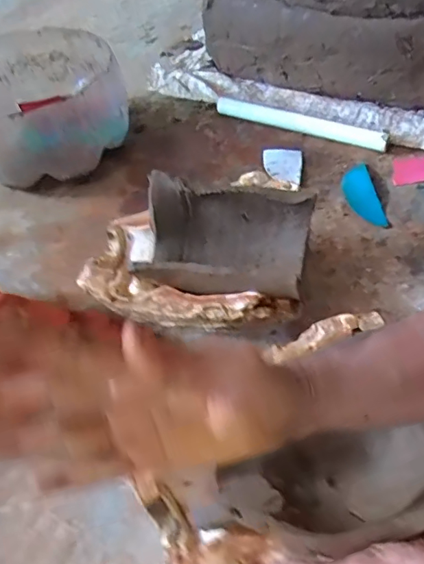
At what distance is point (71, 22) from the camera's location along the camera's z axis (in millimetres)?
1026

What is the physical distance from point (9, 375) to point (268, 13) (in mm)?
660

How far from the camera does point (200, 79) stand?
0.819 m

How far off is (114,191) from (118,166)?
40 mm

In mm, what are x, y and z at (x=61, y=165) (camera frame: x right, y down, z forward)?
(-200, -155, 659)

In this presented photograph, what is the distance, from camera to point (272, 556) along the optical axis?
1.052 feet

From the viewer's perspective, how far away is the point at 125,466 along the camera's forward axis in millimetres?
282

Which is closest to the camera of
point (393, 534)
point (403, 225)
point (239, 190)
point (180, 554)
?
point (393, 534)

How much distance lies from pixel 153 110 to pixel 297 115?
0.235 meters

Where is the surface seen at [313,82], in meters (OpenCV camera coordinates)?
(0.157, -0.306, 0.746)

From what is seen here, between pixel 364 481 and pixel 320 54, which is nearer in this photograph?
pixel 364 481

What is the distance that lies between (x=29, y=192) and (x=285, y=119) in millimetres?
385

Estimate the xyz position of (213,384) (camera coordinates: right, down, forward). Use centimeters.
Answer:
(0.1, 5.0, 23.6)

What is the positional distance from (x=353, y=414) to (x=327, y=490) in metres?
0.121

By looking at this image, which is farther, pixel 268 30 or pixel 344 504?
pixel 268 30

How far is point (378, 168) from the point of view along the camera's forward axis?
655 millimetres

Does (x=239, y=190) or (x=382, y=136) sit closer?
(x=239, y=190)

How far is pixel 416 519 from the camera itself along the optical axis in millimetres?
291

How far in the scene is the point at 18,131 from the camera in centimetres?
60.3

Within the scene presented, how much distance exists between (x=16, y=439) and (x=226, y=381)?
0.126 meters

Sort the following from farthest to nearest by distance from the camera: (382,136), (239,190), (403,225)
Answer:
(382,136), (403,225), (239,190)

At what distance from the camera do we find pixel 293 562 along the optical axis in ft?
0.994

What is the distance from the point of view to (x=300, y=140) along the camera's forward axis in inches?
27.85
